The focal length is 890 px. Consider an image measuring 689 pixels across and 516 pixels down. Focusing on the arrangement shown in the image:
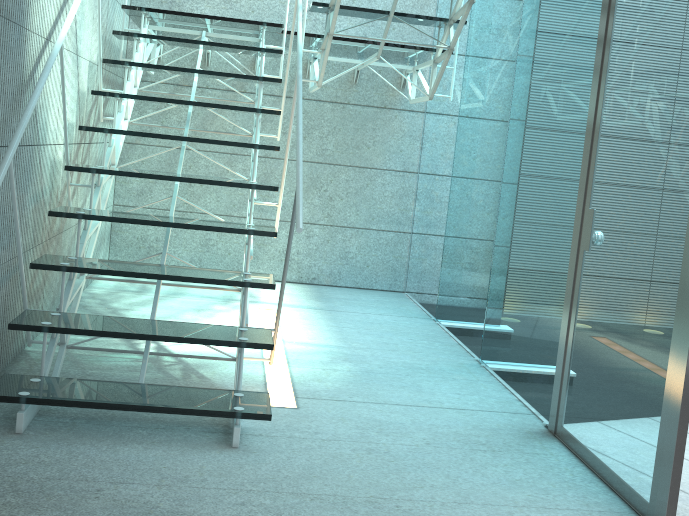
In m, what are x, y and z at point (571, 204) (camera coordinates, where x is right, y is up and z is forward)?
(0.81, 0.19, 3.18)

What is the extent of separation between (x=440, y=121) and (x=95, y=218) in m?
2.69

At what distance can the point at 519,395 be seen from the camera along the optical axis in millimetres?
3560

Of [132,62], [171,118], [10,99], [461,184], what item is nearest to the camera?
[10,99]

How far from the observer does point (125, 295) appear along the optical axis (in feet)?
15.9

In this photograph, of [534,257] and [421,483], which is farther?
[534,257]

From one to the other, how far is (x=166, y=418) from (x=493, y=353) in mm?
1634

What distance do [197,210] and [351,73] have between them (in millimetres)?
1344

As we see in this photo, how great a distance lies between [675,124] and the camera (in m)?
2.46

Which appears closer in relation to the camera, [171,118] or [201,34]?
[201,34]

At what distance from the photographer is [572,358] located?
3.05 m

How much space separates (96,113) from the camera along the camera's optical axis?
15.3 ft

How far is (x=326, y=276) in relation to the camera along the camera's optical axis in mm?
5904

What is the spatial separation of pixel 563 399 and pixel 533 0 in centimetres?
174

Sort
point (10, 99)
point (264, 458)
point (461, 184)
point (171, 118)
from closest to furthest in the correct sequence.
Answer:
1. point (264, 458)
2. point (10, 99)
3. point (461, 184)
4. point (171, 118)

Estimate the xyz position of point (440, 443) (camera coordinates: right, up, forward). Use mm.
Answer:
(312, -602, 2918)

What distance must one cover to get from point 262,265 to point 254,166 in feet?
7.01

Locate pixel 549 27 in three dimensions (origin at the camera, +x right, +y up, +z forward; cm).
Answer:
(83, 93, 356)

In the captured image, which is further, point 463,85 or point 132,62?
point 463,85

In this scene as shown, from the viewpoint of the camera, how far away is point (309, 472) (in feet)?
8.32

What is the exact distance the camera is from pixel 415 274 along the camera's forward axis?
5.68 meters

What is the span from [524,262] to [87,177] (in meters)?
2.32

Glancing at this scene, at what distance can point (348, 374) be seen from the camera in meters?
3.67
